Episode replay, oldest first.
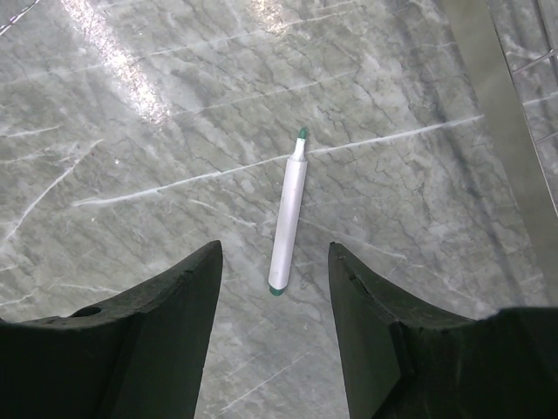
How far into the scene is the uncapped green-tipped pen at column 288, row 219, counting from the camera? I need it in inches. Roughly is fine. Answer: 9 inches.
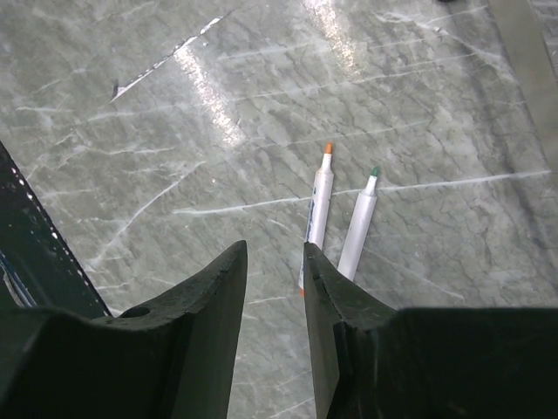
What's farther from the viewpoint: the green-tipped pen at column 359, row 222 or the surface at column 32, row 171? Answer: The surface at column 32, row 171.
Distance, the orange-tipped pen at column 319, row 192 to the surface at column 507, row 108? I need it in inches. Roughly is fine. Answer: 5 inches.
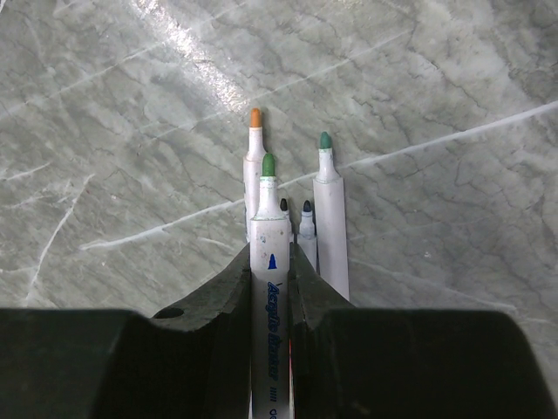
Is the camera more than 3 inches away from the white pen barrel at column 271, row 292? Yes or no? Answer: Yes.
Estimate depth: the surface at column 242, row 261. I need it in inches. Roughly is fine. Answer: 5 inches.
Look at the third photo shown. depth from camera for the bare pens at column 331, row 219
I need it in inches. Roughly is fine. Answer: 6 inches.
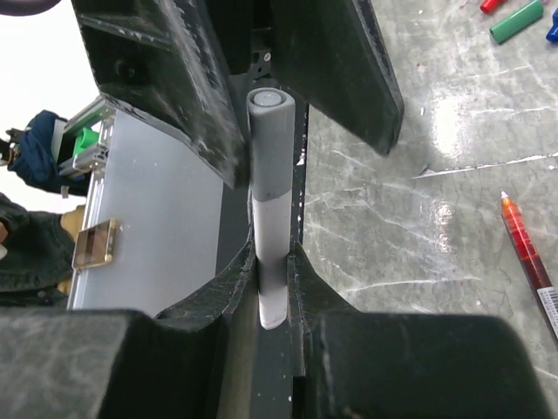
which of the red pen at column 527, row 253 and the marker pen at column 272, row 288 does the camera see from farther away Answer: The red pen.
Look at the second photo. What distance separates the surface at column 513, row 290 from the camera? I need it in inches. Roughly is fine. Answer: 9 inches.
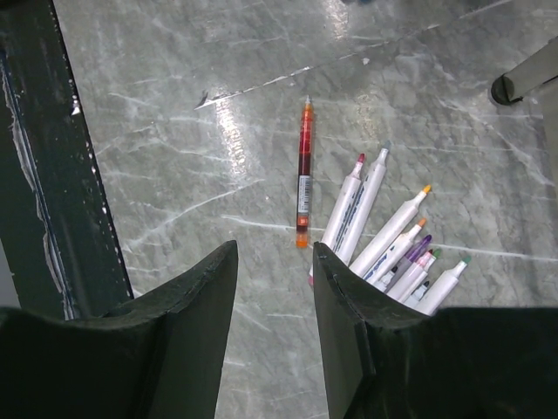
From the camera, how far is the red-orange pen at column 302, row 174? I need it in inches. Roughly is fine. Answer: 11 inches.
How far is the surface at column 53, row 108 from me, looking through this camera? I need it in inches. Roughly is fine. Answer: 13 inches.
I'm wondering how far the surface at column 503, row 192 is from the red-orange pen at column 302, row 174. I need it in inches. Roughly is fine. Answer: 6 inches.
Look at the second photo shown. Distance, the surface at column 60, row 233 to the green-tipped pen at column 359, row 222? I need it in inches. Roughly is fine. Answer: 10 inches.
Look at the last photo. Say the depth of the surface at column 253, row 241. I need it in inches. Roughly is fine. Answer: 12 inches.
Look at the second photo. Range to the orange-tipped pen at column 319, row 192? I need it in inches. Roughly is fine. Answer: 10 inches.
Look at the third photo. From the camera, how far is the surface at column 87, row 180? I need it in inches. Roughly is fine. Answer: 7 inches.
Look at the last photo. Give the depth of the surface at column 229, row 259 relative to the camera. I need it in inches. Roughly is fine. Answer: 5 inches.
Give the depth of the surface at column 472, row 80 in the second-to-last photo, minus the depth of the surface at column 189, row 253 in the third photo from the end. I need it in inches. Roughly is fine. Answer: 3 inches.
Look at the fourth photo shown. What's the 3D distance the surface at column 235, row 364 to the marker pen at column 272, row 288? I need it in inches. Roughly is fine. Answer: 2 inches.
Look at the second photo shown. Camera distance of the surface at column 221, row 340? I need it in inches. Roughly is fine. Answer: 4 inches.
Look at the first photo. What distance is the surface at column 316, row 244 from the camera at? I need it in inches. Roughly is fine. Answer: 9 inches.
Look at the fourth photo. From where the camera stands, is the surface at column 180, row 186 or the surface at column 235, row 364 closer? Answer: The surface at column 235, row 364.
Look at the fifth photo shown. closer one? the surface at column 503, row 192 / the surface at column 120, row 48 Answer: The surface at column 503, row 192.
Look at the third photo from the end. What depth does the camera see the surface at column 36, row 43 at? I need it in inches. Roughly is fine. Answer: 6 inches.
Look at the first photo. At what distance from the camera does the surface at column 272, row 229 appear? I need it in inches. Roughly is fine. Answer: 9 inches.
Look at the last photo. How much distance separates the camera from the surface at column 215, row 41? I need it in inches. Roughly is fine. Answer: 11 inches.
